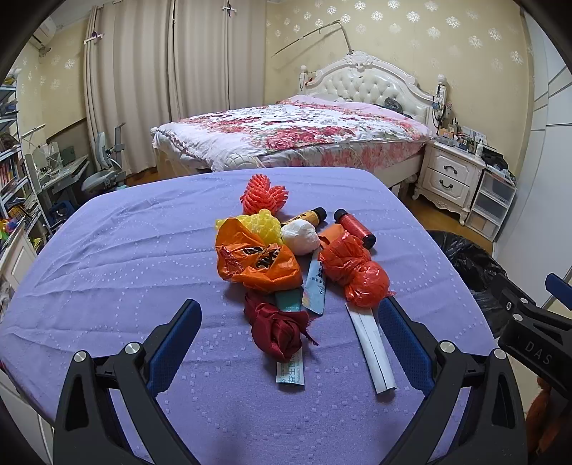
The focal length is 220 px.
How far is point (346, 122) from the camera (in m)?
1.106
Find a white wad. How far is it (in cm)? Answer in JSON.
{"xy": [300, 236], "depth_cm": 22.3}
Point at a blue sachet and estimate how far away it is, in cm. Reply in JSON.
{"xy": [315, 290], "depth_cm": 20.3}
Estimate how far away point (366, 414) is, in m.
0.117
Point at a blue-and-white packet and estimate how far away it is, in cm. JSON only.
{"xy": [291, 372], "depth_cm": 14.1}
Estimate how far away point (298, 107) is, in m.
1.932
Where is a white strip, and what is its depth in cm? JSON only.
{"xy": [371, 350], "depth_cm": 15.2}
